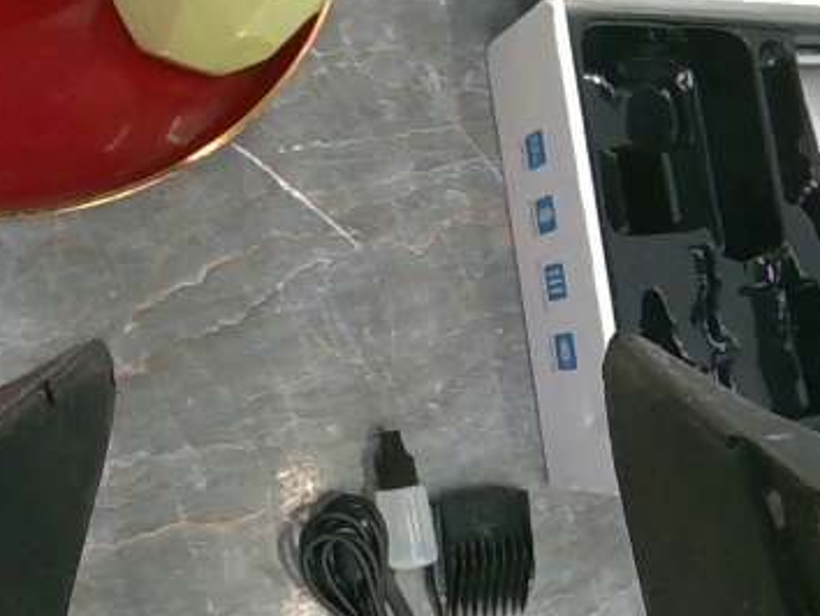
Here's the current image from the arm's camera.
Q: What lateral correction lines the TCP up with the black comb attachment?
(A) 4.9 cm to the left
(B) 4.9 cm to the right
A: (B) 4.9 cm to the right
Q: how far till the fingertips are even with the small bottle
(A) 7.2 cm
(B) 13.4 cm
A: (A) 7.2 cm
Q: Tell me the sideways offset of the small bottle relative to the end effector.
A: 1.6 cm to the right.
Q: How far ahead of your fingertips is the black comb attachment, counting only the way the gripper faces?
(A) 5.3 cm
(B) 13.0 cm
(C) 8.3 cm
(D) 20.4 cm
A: (A) 5.3 cm
